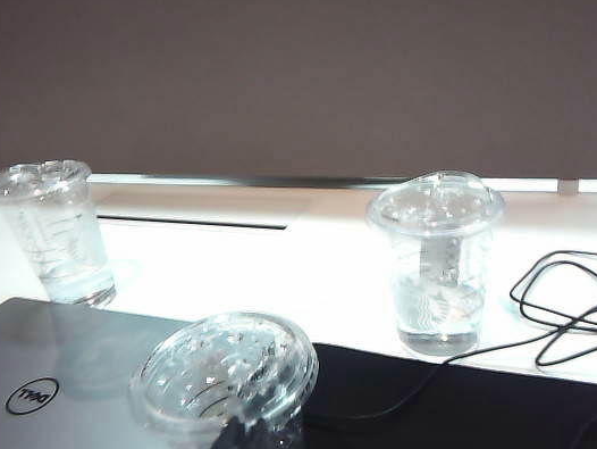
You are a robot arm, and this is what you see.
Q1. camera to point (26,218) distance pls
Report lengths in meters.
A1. 0.487 meters

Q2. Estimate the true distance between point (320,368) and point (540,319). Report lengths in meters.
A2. 0.187 meters

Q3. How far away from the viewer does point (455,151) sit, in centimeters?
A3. 65.0 centimeters

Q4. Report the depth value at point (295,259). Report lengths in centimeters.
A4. 58.2 centimeters

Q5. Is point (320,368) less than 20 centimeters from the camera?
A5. No

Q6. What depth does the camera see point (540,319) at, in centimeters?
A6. 42.6 centimeters

